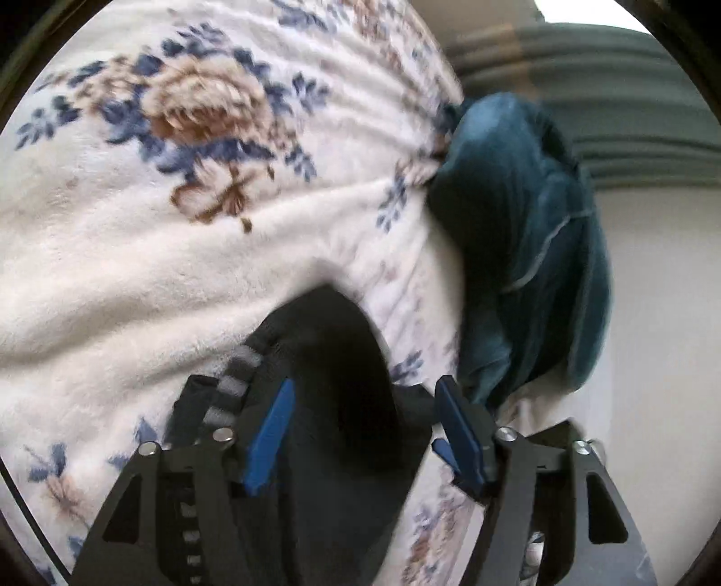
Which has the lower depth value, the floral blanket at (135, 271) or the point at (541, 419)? the floral blanket at (135, 271)
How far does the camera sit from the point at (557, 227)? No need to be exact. 444 mm
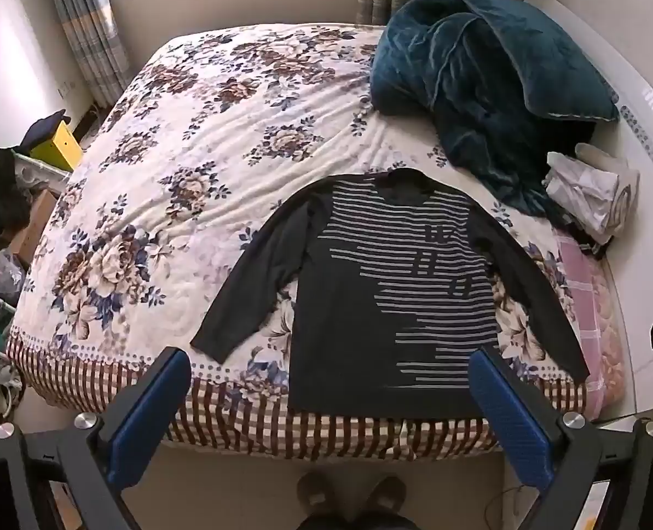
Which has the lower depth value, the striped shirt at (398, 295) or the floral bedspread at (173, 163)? the striped shirt
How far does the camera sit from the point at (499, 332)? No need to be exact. 674 mm
